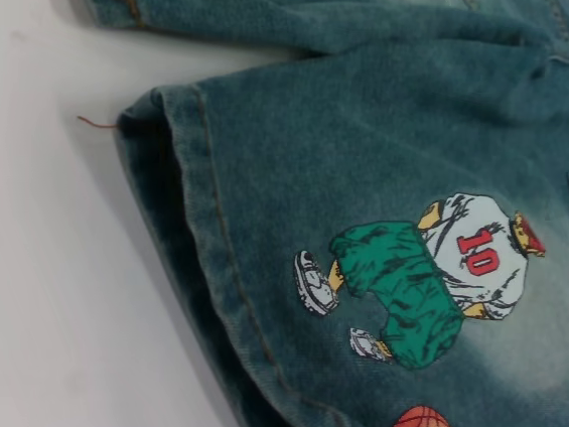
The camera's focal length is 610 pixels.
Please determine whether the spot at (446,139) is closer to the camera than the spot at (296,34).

No.

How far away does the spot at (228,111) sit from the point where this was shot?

0.218 meters.

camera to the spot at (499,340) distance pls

0.265 meters.

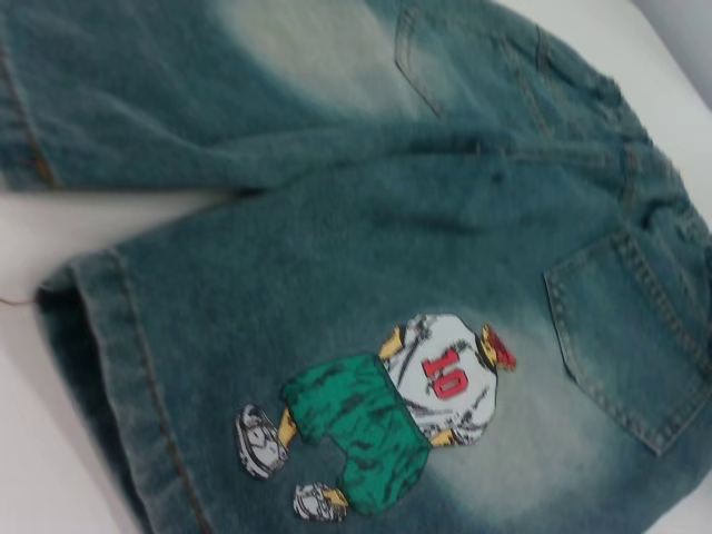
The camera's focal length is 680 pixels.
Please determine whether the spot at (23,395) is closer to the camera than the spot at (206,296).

Yes.

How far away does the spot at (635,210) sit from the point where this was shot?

0.481 meters.

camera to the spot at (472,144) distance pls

0.354 meters.

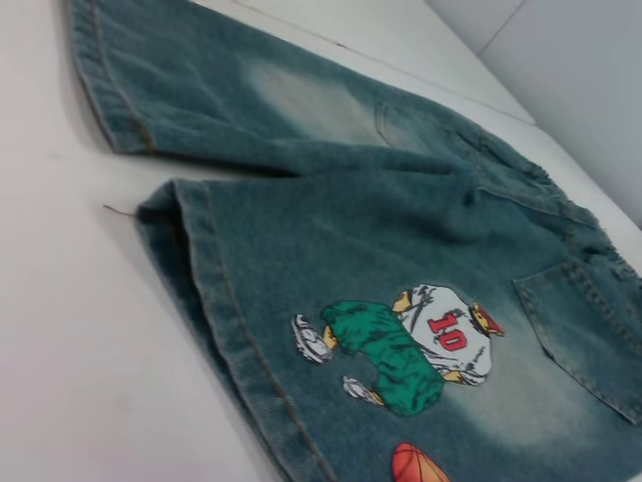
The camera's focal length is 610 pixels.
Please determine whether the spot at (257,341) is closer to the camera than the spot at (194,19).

Yes.

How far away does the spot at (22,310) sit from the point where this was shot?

0.188 meters.

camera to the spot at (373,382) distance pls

0.257 meters.

